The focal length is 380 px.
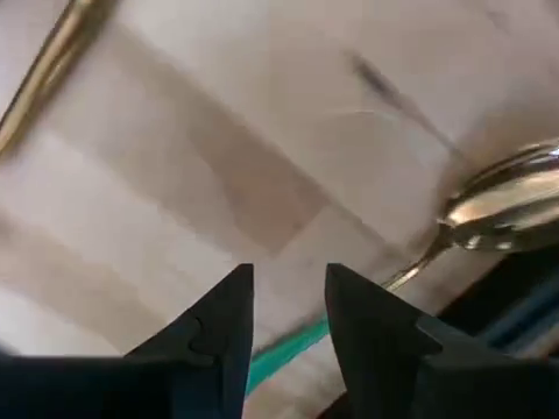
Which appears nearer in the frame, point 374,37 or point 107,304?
point 374,37

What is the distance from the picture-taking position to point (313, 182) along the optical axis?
14.1 cm

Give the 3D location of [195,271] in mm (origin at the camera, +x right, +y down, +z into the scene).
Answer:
(-34, 25, 151)

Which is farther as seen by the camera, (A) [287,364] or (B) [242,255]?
(A) [287,364]

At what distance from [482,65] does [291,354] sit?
134 mm

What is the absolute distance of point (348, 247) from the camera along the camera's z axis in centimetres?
15.2

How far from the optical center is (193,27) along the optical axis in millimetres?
118

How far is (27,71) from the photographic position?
118 mm

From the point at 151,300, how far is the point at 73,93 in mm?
85

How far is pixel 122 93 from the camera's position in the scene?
4.86 inches

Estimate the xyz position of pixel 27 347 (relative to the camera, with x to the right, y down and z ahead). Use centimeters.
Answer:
(-11.2, 6.1, 15.8)

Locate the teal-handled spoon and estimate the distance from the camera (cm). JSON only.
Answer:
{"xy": [483, 221], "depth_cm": 14.4}

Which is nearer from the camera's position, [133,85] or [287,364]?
[133,85]

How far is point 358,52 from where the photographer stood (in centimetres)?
12.5

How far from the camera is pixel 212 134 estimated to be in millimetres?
131

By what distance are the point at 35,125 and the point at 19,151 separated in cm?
1.2

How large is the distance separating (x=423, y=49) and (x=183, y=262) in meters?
0.115

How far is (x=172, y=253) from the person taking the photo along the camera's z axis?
14.7cm
